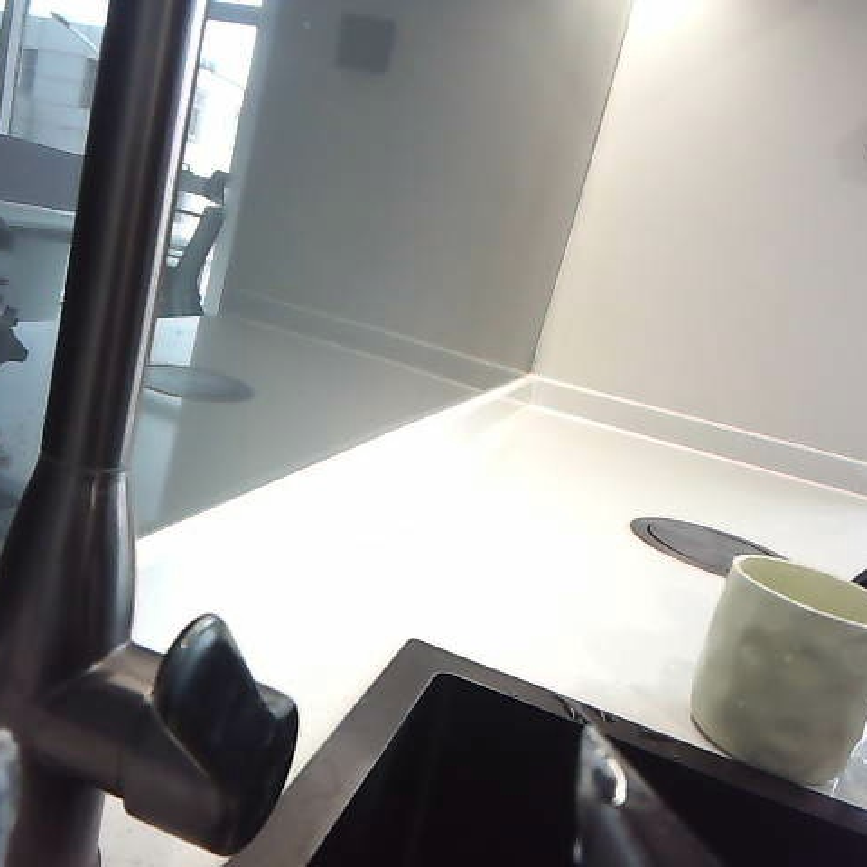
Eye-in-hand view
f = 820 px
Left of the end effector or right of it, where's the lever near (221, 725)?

Left

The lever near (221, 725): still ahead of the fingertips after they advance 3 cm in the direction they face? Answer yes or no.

Yes

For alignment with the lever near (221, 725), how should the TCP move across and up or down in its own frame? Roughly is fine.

Left: 2 cm; down: 6 cm

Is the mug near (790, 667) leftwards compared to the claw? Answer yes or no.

No

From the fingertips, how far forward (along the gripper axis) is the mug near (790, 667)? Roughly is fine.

24 cm

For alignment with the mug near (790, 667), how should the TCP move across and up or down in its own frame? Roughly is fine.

Right: 22 cm; down: 22 cm

